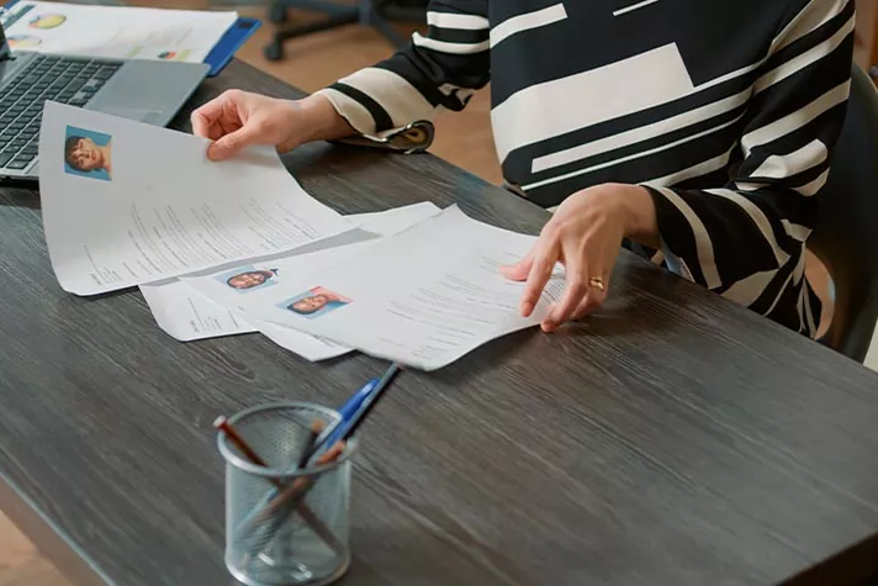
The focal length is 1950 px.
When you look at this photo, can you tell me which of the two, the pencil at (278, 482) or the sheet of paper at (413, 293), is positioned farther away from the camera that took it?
the sheet of paper
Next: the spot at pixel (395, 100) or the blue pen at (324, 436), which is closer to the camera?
the blue pen at (324, 436)
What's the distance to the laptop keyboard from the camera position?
roughly 6.5 feet
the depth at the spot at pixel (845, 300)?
roughly 6.5 feet
